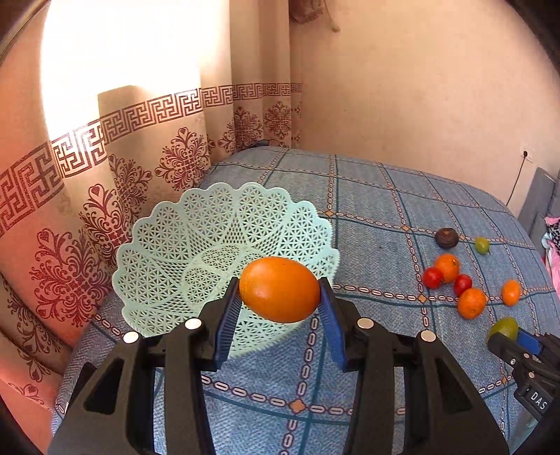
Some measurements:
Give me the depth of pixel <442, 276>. The camera is 19.9 centimetres from pixel <442, 276>.
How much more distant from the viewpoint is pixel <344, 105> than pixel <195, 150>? Estimated 54.3 centimetres.
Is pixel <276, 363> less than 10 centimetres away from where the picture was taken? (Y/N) N
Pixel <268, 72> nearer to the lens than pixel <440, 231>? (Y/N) N
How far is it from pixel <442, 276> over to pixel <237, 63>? About 63.4 centimetres, straight-line.
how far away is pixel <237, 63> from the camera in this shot I'd estimate 44.4 centimetres.
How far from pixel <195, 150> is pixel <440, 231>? I get 45.7 centimetres.
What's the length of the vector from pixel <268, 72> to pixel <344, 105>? Straight line: 50.6 centimetres.
